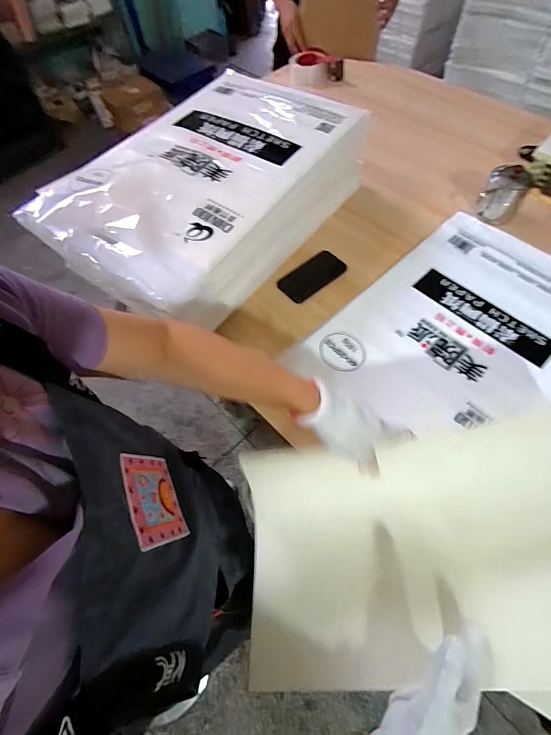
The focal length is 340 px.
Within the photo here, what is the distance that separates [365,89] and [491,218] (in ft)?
2.122

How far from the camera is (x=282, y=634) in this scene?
432mm

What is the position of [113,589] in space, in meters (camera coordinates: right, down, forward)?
(-0.109, 0.151, 0.233)

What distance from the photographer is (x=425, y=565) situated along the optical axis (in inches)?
17.90

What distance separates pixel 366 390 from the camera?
618 mm

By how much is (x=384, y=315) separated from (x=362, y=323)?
0.047 metres

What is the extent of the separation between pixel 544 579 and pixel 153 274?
686mm

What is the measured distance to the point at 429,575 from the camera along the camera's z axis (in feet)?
1.459

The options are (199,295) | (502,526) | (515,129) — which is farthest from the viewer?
(515,129)

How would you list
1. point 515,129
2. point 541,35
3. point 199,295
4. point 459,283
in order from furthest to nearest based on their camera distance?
point 541,35 → point 515,129 → point 459,283 → point 199,295

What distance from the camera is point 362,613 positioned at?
0.432 m

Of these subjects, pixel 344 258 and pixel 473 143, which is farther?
pixel 473 143

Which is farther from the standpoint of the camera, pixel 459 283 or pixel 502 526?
pixel 459 283

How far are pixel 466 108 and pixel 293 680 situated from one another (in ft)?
4.803

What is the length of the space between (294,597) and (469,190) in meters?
0.962

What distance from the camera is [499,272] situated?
710 mm

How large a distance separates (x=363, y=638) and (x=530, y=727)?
1054mm

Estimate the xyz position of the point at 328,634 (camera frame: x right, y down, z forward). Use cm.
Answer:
(6.9, 33.6, 42.2)

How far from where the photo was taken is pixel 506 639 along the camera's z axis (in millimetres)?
385

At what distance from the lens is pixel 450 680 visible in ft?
1.117

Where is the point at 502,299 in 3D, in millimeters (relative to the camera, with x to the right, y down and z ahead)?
(462, -138, 679)

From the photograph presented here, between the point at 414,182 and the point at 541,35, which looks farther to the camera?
the point at 541,35

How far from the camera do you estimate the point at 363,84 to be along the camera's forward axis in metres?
1.100
